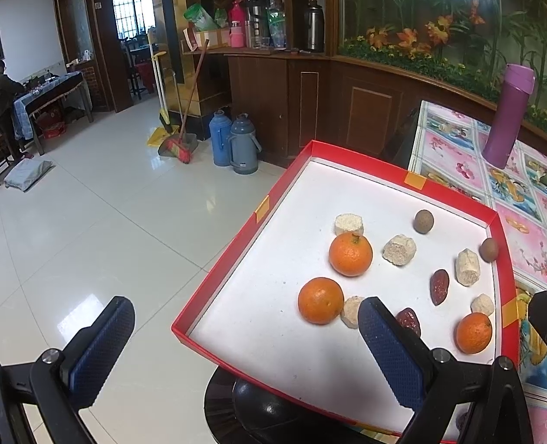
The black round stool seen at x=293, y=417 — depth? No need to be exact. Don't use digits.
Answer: Six inches.
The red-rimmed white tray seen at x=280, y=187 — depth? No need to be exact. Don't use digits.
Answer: Ten inches.
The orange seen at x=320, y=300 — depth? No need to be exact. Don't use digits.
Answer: Seven inches.
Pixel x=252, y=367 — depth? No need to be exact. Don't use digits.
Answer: Six inches.
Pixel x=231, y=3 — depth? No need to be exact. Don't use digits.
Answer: Fifty-seven inches.
